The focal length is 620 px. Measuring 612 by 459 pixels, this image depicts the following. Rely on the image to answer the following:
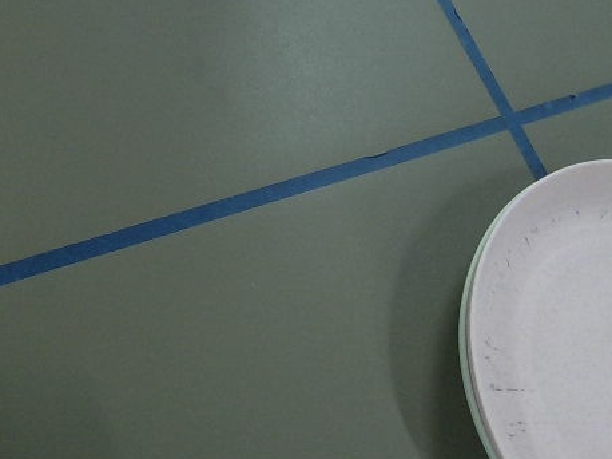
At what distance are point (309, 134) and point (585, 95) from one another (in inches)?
7.64

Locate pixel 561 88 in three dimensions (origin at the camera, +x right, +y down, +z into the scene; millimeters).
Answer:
(170, -93, 412)

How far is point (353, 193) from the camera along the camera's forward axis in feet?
1.170

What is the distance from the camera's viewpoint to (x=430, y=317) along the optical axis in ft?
1.120

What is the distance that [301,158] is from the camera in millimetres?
358

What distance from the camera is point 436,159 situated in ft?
1.230

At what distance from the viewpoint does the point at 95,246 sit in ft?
1.045

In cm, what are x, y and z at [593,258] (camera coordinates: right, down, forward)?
(16.4, 1.7, 35.6)

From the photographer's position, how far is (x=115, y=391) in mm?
299

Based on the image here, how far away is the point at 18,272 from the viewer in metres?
0.307

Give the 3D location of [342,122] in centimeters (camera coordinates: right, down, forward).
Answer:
(2.2, -6.4, 37.1)

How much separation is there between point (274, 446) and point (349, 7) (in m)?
0.269

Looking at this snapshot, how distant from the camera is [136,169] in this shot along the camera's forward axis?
336 millimetres

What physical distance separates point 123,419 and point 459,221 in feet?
0.693

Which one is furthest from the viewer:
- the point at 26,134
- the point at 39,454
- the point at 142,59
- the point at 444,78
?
the point at 444,78

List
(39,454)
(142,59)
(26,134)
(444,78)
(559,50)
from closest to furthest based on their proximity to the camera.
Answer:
(39,454) → (26,134) → (142,59) → (444,78) → (559,50)

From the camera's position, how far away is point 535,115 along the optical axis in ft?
1.313

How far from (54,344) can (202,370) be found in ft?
0.237

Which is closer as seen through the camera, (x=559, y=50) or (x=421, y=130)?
(x=421, y=130)

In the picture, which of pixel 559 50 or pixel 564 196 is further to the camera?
pixel 559 50

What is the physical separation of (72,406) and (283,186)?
0.155 meters

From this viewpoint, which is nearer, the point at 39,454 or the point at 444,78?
the point at 39,454

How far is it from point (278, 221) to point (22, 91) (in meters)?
0.157
